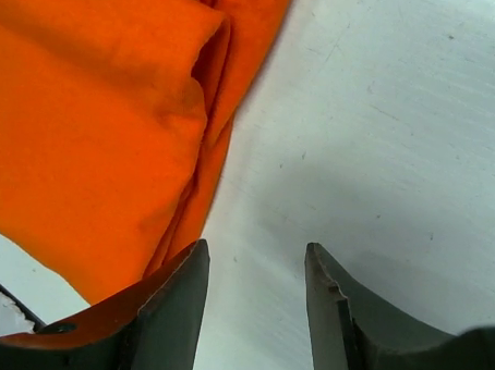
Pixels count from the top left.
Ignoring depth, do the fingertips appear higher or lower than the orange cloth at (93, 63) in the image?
Lower

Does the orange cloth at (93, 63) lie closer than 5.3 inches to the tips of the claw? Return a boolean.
True

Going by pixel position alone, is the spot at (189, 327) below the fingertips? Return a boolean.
True

